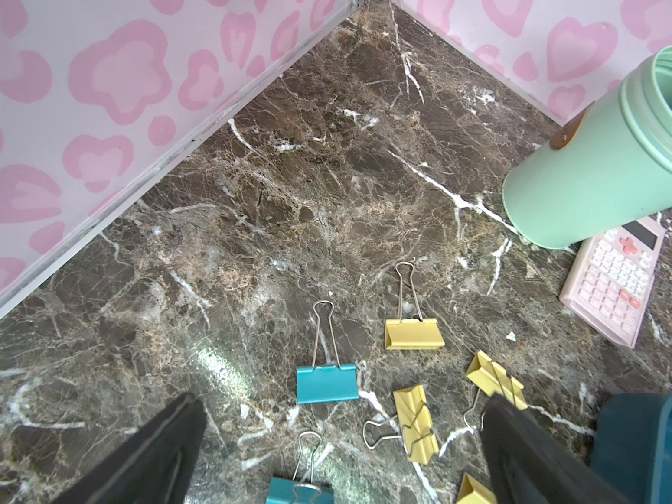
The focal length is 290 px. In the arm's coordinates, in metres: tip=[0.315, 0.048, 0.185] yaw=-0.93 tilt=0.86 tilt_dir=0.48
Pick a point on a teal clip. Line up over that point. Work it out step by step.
Teal clip: pixel (325, 382)
Where the gripper would land: (307, 382)
Gap right in the image ≈ 0.015 m
Gap up in the image ≈ 0.000 m
Image right, in the arm's axes = (cos(yaw), sin(yaw)) = (cos(-0.93), sin(-0.93)) = (0.598, -0.802)
Image up, in the arm's axes = (-sin(yaw), cos(yaw)) = (0.802, 0.598)
Move = gap right × image right + gap up × image up = 0.015 × (0.598, -0.802) + 0.000 × (0.802, 0.598) = (0.009, -0.012) m
New position = tip + move = (0.315, 0.048) + (0.009, -0.012) = (0.324, 0.036) m
Length of the move = √(0.009² + (-0.012)²) = 0.015 m
Lined up before moving (within 0.02 m)? 0.015 < 0.02, so yes
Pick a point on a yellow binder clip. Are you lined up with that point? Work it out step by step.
Yellow binder clip: pixel (412, 333)
Where the gripper would land: (307, 382)
Gap right in the image ≈ 0.095 m
Gap up in the image ≈ 0.037 m
Image right, in the arm's axes = (cos(yaw), sin(yaw)) = (cos(-0.93), sin(-0.93)) = (0.598, -0.802)
Image up, in the arm's axes = (-sin(yaw), cos(yaw)) = (0.802, 0.598)
Move = gap right × image right + gap up × image up = 0.095 × (0.598, -0.802) + 0.037 × (0.802, 0.598) = (0.086, -0.054) m
New position = tip + move = (0.315, 0.048) + (0.086, -0.054) = (0.401, -0.006) m
Length of the move = √(0.086² + (-0.054)²) = 0.102 m
Lined up (within 0.02 m)? 0.102 ≥ 0.02, so no
